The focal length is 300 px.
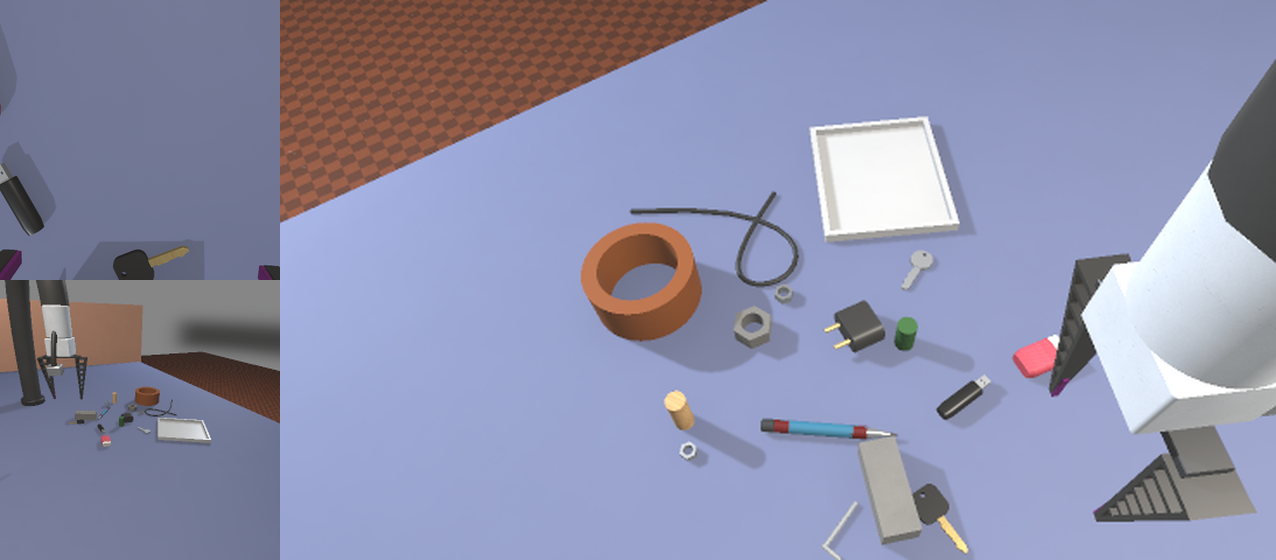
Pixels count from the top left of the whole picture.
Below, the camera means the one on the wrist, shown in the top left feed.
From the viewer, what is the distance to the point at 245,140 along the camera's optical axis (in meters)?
0.200

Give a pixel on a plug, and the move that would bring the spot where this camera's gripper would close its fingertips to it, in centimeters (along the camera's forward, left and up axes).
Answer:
(18,200), offset (11.0, 8.2, -0.3)

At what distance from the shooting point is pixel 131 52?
0.194 metres

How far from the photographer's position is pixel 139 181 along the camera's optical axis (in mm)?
208

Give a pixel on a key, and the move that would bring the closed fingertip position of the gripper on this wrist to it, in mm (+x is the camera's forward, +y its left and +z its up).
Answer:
(142,264), offset (121, -2, -50)

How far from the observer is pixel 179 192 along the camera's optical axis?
208 millimetres

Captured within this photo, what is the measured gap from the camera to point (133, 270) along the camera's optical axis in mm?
215

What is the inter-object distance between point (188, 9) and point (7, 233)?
19.9 centimetres

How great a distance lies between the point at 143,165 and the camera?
20.6 centimetres

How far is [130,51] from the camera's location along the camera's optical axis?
0.636 ft

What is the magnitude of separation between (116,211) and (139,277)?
51 millimetres

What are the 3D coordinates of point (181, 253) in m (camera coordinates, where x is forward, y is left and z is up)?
(0.212, -0.029, -0.080)

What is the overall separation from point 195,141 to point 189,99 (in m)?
0.028

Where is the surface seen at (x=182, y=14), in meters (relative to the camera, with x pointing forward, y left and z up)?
(0.189, -0.026, 0.078)

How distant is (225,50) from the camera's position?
0.191 m

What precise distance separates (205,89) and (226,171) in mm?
57
